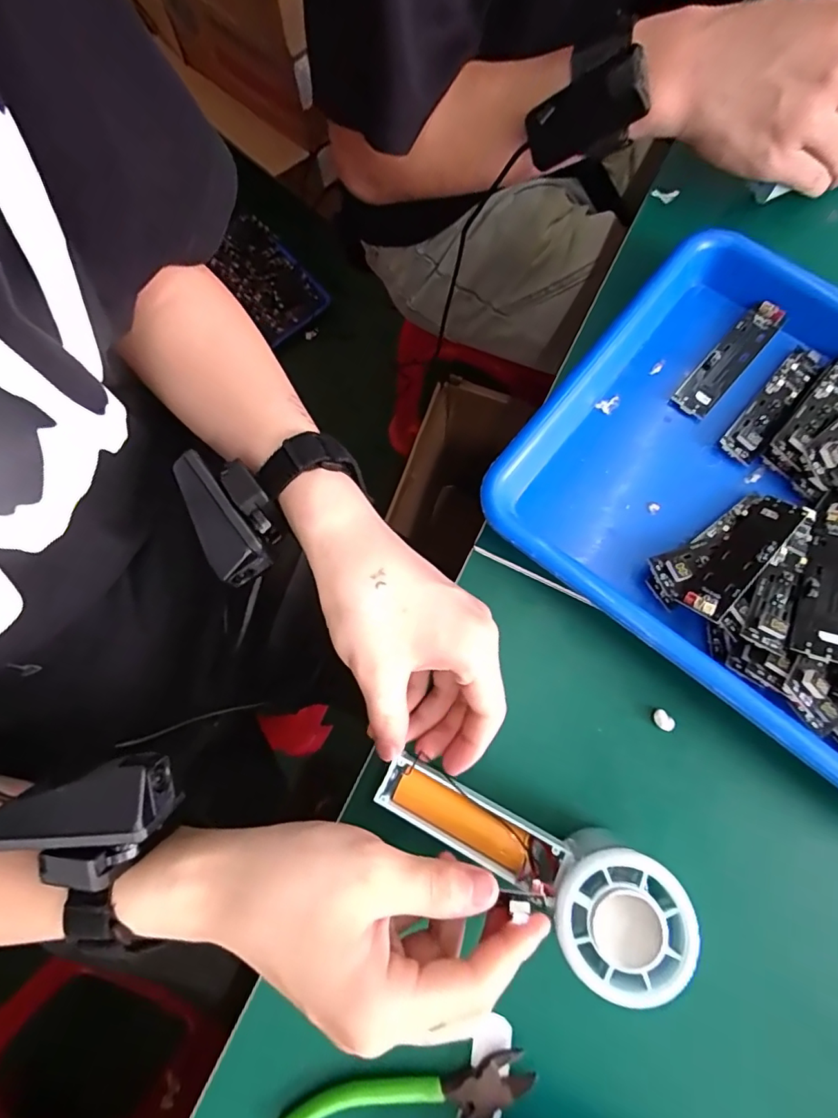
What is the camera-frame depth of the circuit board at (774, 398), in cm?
32.1
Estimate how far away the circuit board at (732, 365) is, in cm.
32.9
